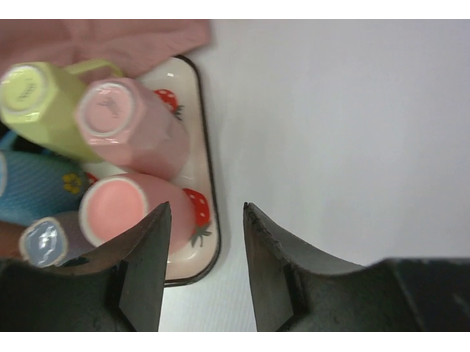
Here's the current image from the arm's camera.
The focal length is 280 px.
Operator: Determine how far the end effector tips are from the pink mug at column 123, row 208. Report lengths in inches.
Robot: 3.6
